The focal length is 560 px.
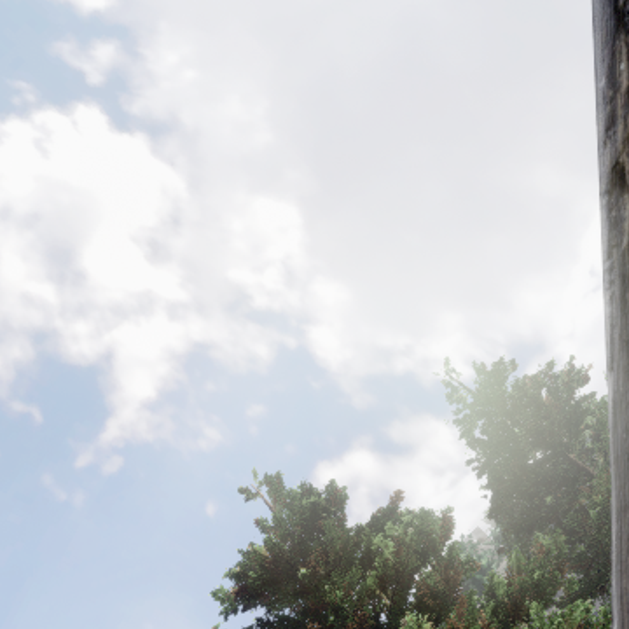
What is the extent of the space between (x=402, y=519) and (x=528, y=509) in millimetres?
7903

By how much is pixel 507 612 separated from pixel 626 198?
7372mm

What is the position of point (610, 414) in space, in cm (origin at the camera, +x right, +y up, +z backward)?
(71, -24, -137)

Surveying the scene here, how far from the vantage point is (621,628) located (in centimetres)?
125

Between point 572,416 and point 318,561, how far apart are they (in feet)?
38.4

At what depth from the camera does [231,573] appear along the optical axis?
851cm

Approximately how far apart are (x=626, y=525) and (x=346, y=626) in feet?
20.8

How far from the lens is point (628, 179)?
1.37m

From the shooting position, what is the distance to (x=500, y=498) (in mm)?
17702

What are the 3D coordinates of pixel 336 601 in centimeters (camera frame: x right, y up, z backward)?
(25, -347, -686)

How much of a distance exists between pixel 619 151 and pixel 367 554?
8117 mm

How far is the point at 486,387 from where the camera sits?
55.5 ft

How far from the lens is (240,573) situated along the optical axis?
8.14 meters

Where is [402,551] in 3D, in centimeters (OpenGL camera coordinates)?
(116, -314, -757)

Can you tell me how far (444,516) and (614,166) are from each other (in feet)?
24.8

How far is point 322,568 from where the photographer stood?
7.68 m

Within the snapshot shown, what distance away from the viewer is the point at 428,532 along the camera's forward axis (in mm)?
7249

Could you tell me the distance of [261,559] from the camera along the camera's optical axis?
7.88 m
